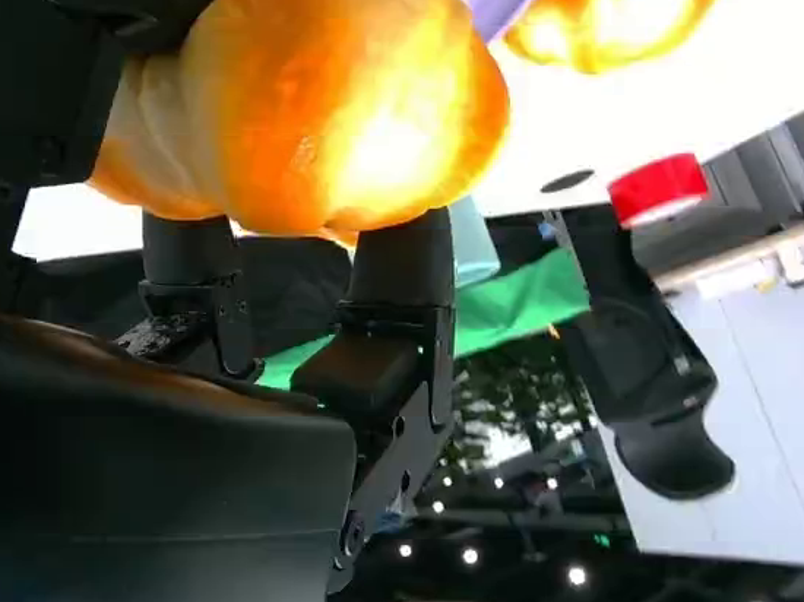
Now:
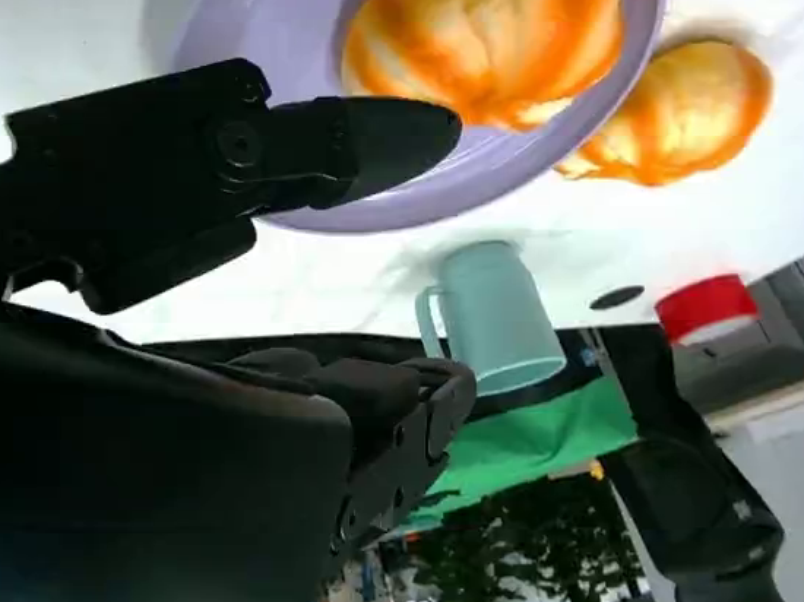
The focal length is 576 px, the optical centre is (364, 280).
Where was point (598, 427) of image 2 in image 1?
[550, 299]
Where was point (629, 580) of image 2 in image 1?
[581, 418]
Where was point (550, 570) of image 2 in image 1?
[512, 413]
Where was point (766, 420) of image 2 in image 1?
[715, 278]
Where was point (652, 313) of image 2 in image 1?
[604, 193]
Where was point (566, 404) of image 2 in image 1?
[520, 278]
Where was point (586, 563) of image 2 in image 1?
[544, 405]
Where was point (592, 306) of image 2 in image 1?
[543, 189]
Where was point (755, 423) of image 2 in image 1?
[704, 281]
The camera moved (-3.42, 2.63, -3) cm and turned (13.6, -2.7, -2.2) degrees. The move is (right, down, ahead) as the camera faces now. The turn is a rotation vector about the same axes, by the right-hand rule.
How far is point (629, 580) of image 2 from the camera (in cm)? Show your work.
Same point in image 1: (581, 418)
Lens distortion: small
Corrected for the turn = (581, 418) rotated by (-13.6, 2.7, 2.2) degrees = (626, 589)
Shift in y = 589 − 580 = 9 px, too small to triangulate
Depth by eye ≈ 407.6 cm
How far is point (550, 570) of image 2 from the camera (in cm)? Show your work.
Same point in image 1: (512, 413)
Lens distortion: small
Corrected for the turn = (512, 413) rotated by (-13.6, 2.7, 2.2) degrees = (548, 579)
Shift in y = 579 − 570 = 9 px, too small to triangulate
Depth by eye ≈ 416.3 cm
